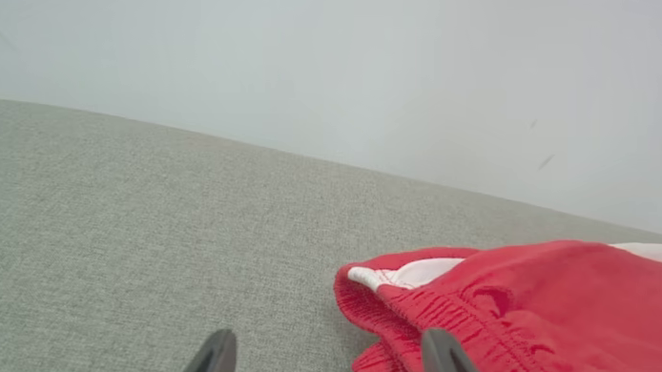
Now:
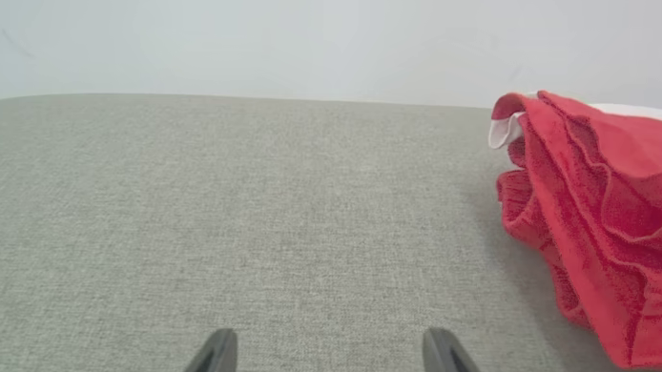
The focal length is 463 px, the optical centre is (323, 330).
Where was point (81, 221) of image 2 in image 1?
[14, 334]
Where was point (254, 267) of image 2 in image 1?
out of view
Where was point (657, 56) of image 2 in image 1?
out of view
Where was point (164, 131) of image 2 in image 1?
[154, 192]
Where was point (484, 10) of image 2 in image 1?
[529, 93]
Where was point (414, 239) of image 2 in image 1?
out of view
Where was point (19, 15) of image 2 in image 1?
[9, 0]
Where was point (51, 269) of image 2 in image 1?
out of view
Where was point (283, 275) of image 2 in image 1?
out of view
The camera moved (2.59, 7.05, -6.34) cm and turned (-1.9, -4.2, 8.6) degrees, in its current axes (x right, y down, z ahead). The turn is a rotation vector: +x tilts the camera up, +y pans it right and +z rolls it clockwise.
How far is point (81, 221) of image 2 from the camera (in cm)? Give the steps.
In image 1: (14, 334)
Lens distortion: small
Corrected for the turn = (14, 334) rotated by (1.9, 4.2, -8.6) degrees = (64, 360)
Shift in y = 360 − 221 = 139 px
Pixels from centre = 360 − 330 = 30 px
Depth = (focal length × move down − pixels from centre × move ahead) ÷ shift = (463 × 7.05 − 30 × (-6.34)) ÷ 139 = (3264.15 − (-190.2)) ÷ 139 = 3454.35 ÷ 139 = 24.9 cm
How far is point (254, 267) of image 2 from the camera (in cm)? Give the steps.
In image 1: out of view, so can't triangulate
Estimated depth ≈ 22.0 cm
